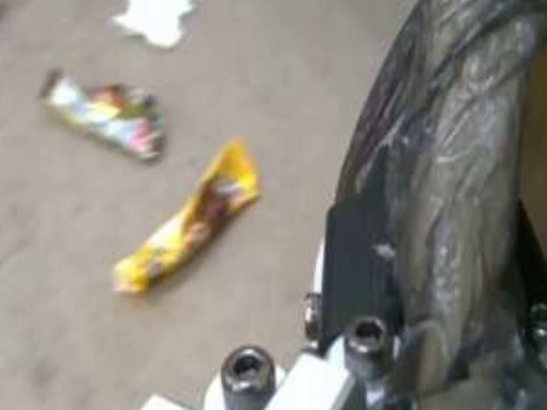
<question>the spot at (270, 21) further than 1.4 m from cam
Format: JSON</question>
<answer>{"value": false}</answer>
<question>The colourful wrapper at (107, 110) is less than 0.51 m from camera, true? Format: JSON</question>
<answer>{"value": false}</answer>
<question>What's the camera depth reading for the yellow wrapper at (190, 220)? (in metres) Format: JSON</question>
<answer>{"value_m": 0.717}</answer>
<question>From this vantage point, how far off is the spot at (89, 135)? (in metres) Format: JSON</question>
<answer>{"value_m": 0.872}</answer>
<question>Camera distance of the spot at (65, 106)? (in metres) Format: JSON</question>
<answer>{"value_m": 0.870}</answer>
<question>If I'm looking through this camera, how far away is the spot at (218, 124)? (in metres) Format: JSON</question>
<answer>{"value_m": 0.851}</answer>
